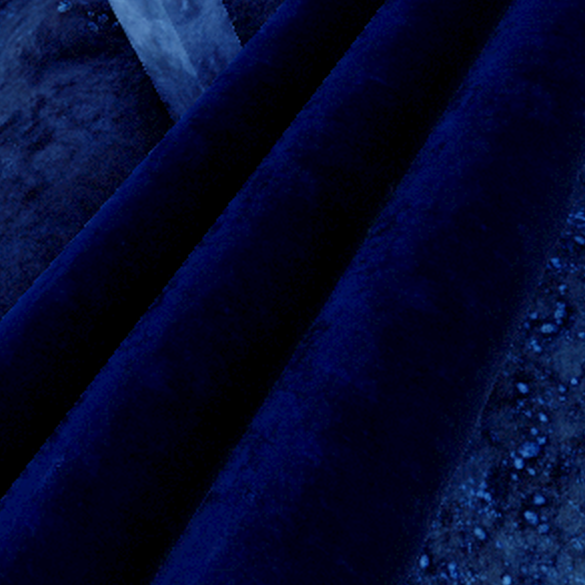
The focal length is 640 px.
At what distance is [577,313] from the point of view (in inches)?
173

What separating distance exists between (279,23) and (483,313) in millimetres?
2657

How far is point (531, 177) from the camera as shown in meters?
2.85

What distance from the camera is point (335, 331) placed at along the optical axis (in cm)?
252

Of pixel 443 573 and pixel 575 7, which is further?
pixel 443 573

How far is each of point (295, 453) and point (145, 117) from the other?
14.5 feet

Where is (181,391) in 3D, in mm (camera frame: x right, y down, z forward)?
(-468, 392, 2636)

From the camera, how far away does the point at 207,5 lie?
5.01m

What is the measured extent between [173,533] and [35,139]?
4.41m

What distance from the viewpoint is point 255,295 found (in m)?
2.87

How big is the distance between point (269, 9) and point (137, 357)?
5.00 m

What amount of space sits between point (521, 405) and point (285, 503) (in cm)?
252

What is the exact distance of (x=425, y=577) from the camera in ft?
13.6

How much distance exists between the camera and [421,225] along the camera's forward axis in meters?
2.71

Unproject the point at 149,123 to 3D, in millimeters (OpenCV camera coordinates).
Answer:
(-1362, -1609, 5793)

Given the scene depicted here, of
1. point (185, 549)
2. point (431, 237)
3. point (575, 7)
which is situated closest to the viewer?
point (185, 549)

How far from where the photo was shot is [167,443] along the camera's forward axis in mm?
2561

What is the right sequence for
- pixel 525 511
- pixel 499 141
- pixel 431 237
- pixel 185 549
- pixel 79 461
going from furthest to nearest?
pixel 525 511
pixel 499 141
pixel 431 237
pixel 79 461
pixel 185 549

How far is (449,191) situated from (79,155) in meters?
3.94

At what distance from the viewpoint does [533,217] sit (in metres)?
2.81

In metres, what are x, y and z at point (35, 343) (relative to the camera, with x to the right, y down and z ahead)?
(-1.28, 0.25, 3.03)

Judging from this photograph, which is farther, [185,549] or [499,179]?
[499,179]

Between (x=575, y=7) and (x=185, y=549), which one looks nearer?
(x=185, y=549)
